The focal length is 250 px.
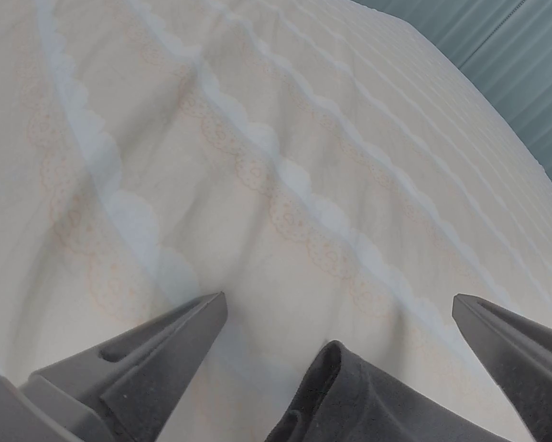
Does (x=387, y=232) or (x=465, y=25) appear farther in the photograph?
(x=465, y=25)

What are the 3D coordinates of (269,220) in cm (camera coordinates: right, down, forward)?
(-0.3, 0.0, 11.5)

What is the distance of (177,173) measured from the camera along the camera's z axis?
10.9 centimetres

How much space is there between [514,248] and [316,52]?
313 mm

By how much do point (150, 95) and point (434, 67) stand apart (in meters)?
0.656

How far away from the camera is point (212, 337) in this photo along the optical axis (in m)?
0.088

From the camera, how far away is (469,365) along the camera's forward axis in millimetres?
114

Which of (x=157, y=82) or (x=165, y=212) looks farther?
(x=157, y=82)

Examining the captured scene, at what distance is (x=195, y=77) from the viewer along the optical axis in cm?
13.5

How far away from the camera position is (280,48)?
0.621 feet

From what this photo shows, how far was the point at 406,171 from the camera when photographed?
0.581 ft

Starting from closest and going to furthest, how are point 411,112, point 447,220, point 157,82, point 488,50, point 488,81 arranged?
point 157,82
point 447,220
point 411,112
point 488,50
point 488,81

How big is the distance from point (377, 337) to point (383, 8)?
1.620 meters

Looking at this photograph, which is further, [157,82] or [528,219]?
[528,219]

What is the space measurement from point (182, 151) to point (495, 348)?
0.475 feet

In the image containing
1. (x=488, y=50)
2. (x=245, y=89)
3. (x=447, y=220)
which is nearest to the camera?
(x=245, y=89)

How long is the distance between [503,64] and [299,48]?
52.79 inches

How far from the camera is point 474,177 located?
23.2 centimetres

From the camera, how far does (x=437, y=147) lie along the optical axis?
0.732 ft

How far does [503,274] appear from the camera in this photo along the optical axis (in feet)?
0.550

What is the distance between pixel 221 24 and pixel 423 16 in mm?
1399

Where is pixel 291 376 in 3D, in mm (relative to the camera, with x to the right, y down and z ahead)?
(3, 60, 90)

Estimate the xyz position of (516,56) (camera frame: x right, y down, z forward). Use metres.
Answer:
(1.133, -0.784, 0.656)
